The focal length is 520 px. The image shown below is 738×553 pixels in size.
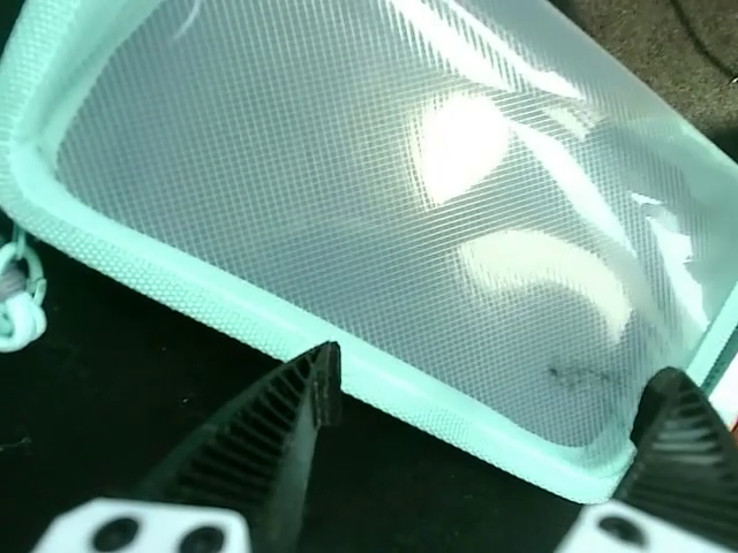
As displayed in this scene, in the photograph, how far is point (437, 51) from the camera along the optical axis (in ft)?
0.610

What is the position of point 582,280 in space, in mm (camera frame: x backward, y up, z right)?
(-205, -5, 86)

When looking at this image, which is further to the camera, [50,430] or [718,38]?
[718,38]

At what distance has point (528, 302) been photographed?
7.86 inches

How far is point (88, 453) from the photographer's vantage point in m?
0.162

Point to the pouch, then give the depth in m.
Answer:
(347,173), 0.180 m

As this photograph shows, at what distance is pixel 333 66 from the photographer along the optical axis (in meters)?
0.177

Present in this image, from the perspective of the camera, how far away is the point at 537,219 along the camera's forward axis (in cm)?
19.9

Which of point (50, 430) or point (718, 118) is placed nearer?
point (50, 430)

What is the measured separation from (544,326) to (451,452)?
2.34 inches

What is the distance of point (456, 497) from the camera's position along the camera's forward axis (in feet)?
0.645

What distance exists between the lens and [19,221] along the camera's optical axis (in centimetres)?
14.5

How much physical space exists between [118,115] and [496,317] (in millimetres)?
145

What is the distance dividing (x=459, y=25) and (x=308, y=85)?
0.060 meters

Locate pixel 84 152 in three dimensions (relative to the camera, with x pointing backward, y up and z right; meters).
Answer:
(-0.158, 0.035, -0.083)

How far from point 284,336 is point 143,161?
0.228 feet

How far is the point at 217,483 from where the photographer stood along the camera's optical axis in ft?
0.282
